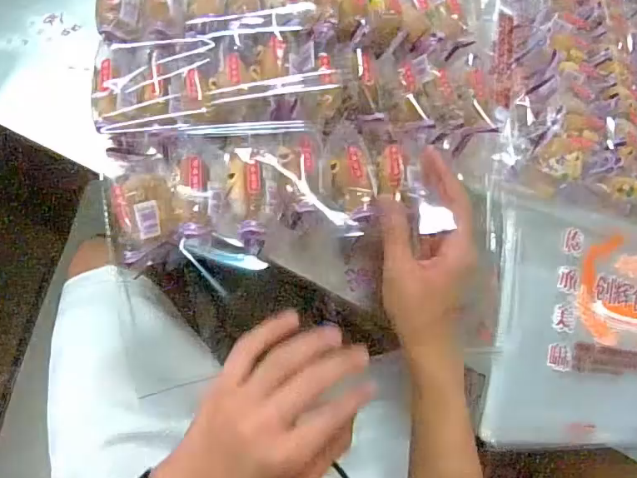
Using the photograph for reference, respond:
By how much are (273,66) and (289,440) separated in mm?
282

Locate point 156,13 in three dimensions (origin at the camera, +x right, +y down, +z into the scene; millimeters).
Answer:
(-126, -188, 376)

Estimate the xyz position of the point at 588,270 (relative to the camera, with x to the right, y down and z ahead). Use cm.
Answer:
(29.6, 2.6, 50.5)

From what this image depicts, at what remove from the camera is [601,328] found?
1.654 feet

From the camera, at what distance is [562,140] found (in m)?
0.460

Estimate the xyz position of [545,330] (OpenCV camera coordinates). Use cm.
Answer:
(23.3, 8.7, 48.2)

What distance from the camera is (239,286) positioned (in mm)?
425

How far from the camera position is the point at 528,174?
513mm

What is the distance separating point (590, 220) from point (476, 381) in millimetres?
225

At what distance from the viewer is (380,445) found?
1.698ft

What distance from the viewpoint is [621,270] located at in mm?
521

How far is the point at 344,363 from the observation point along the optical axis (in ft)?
1.013

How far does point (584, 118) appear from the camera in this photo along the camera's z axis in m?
0.477

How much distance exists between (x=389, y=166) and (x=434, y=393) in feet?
0.598

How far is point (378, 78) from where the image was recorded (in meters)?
0.415
